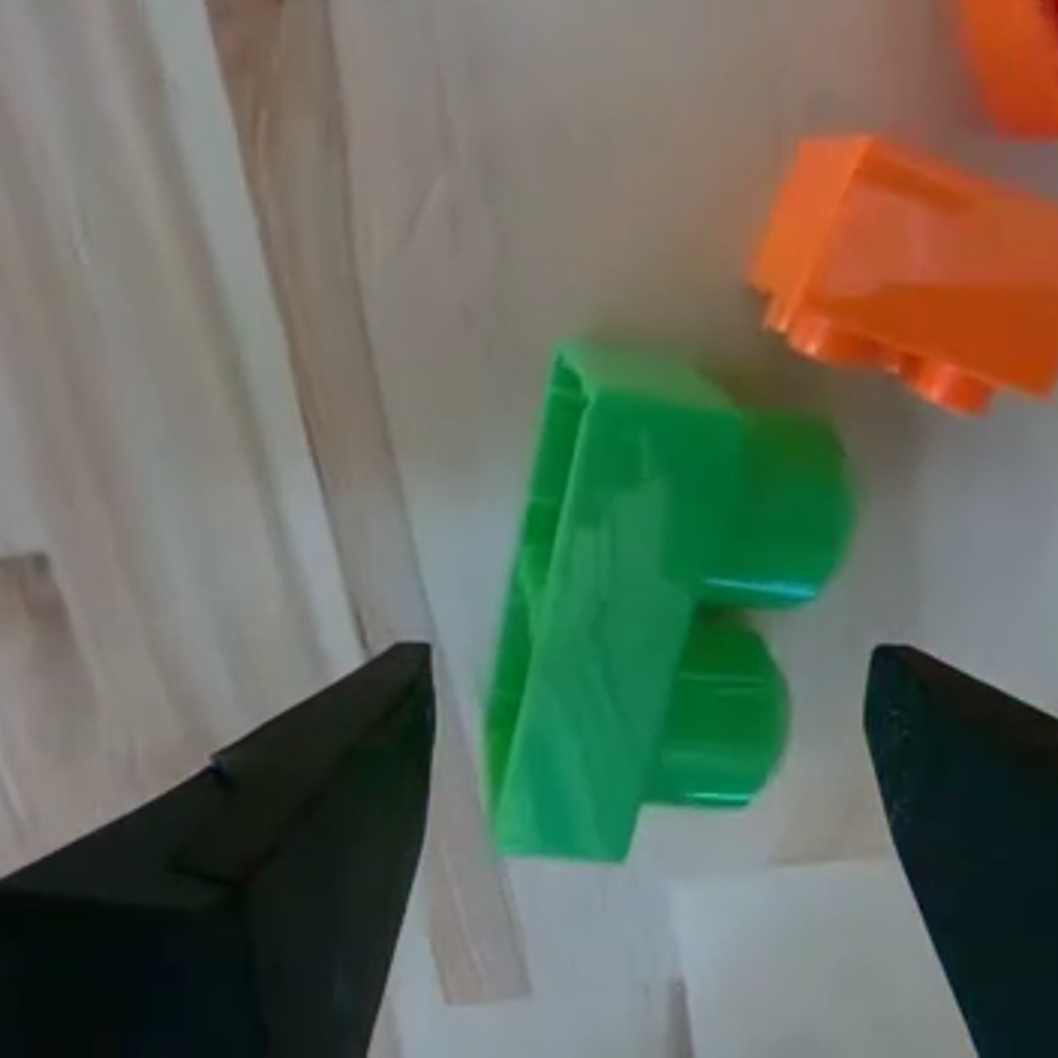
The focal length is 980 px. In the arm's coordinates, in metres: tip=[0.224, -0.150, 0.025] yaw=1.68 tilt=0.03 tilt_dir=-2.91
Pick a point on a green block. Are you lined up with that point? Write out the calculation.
Green block: pixel (650, 611)
Going straight down, the gripper lands at: (664, 654)
Gap right in the image ≈ -0.001 m
Gap up in the image ≈ 0.006 m
Image right, in the arm's axes = (cos(yaw), sin(yaw)) = (cos(1.68), sin(1.68)) = (-0.109, 0.994)
Image up, in the arm's axes = (-sin(yaw), cos(yaw)) = (-0.994, -0.109)
Move = gap right · image right + gap up · image up = -0.001 · (-0.109, 0.994) + 0.006 · (-0.994, -0.109) = (-0.006, -0.002) m
Target = tip + move = (0.224, -0.150) + (-0.006, -0.002) = (0.218, -0.152) m
Length of the move = √((-0.006)² + (-0.002)²) = 0.006 m
Lined up (within 0.02 m)? 0.006 < 0.02, so yes
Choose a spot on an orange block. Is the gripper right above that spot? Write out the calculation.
Orange block: pixel (936, 266)
Going straight down, the gripper lands at: (664, 654)
Gap right in the image ≈ 0.028 m
Gap up in the image ≈ 0.046 m
Image right, in the arm's axes = (cos(yaw), sin(yaw)) = (cos(1.68), sin(1.68)) = (-0.109, 0.994)
Image up, in the arm's axes = (-sin(yaw), cos(yaw)) = (-0.994, -0.109)
Move = gap right · image right + gap up · image up = 0.028 · (-0.109, 0.994) + 0.046 · (-0.994, -0.109) = (-0.049, 0.023) m
Target = tip + move = (0.224, -0.150) + (-0.049, 0.023) = (0.175, -0.127) m
Length of the move = √((-0.049)² + 0.023²) = 0.054 m
Lined up (within 0.02 m)? 0.054 ≥ 0.02, so no
